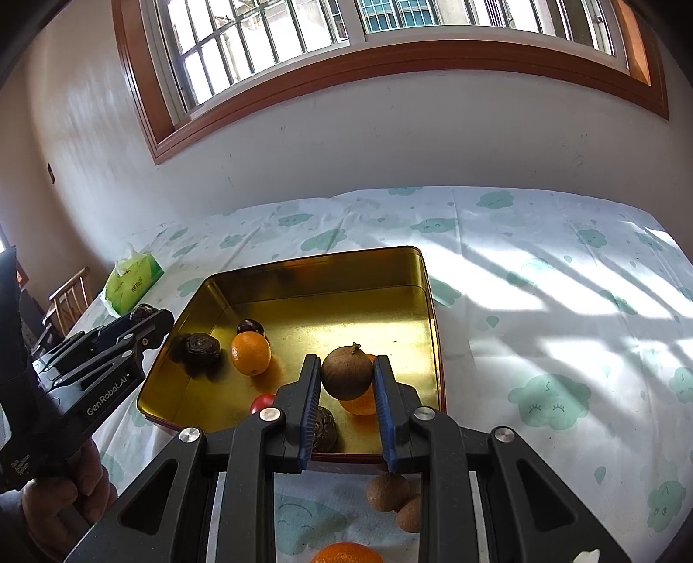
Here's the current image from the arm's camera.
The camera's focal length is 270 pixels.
Along the optical axis, the spot at <153, 170> is offset behind the small brown round fruit located at <347, 372> by 65.3 cm.
Of the spot at <204, 454> and the spot at <408, 99>, the camera is farther from the spot at <408, 99>.
A string stretched from the spot at <332, 513> to the small brown round fruit located at <347, 372> would measure 10.5 cm.
Relative to the camera, the spot at <408, 119> sits at a depth of 47.0 cm.
The distance between the lens and the spot at <241, 84> is 60.2 cm.
